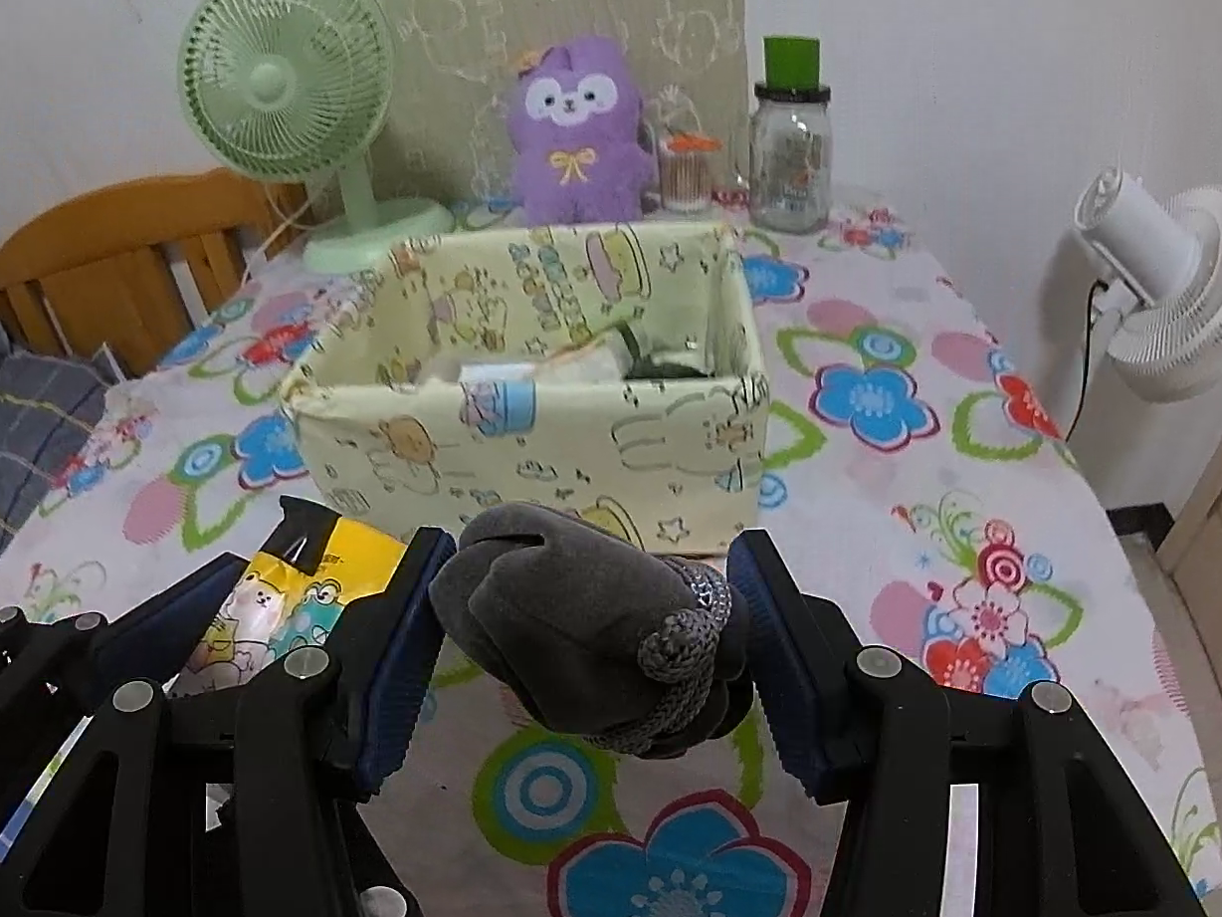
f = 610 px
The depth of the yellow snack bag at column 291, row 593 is 121 millimeters.
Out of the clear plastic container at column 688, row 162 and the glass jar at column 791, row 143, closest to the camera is the glass jar.
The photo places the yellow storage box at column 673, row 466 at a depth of 230 millimeters.
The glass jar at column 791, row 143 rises 130 millimeters from the table.
